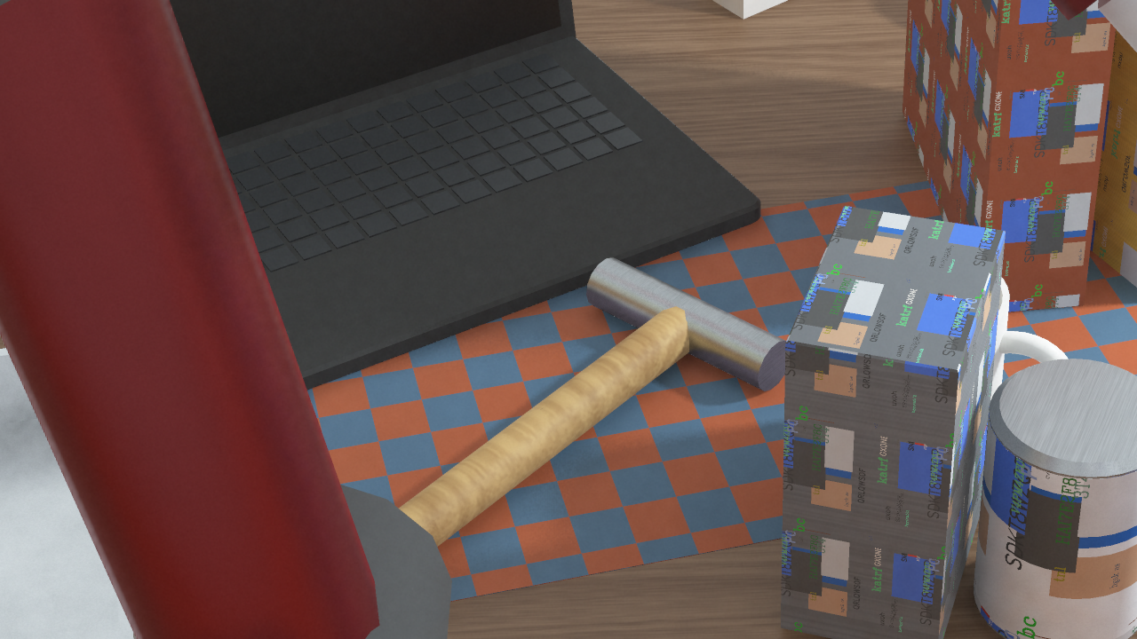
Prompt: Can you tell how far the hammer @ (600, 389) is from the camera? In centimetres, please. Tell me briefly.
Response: 111.3 cm, roughly.

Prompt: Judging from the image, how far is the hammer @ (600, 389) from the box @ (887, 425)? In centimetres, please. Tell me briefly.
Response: Best guess: 21.8 cm.

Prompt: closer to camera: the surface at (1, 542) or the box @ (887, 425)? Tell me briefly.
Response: The box @ (887, 425), I think.

